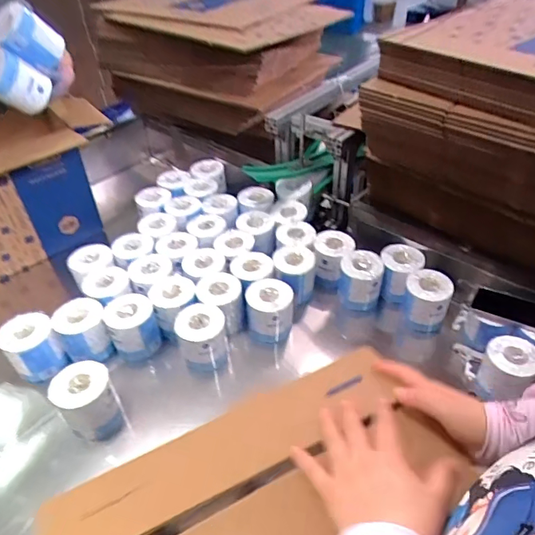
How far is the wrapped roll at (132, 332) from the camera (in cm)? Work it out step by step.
Opposite edges: (121, 295), (145, 360)
Physical size ≈ 15.2 cm
Size in the image = √((145 − 121)² + (360 − 295)²) = 69 px
Focal length ≈ 450 px
Depth = focal length × physical size ÷ size in the image = 450 × 15.2 ÷ 69 = 99.1 cm
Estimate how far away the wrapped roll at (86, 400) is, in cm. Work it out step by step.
Opposite edges: (64, 367), (116, 434)
Physical size ≈ 15.9 cm
Size in the image = √((116 − 64)² + (434 − 367)²) = 85 px
Depth = focal length × physical size ÷ size in the image = 450 × 15.9 ÷ 85 = 84.2 cm
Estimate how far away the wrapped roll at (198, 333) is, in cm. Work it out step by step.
Opposite edges: (201, 303), (201, 372)
Physical size ≈ 15.0 cm
Size in the image = 372 − 303 = 69 px
Depth = focal length × physical size ÷ size in the image = 450 × 15.0 ÷ 69 = 97.8 cm
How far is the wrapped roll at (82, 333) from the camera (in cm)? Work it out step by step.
Opposite edges: (81, 297), (81, 360)
Physical size ≈ 13.8 cm
Size in the image = 360 − 297 = 63 px
Depth = focal length × physical size ÷ size in the image = 450 × 13.8 ÷ 63 = 98.6 cm
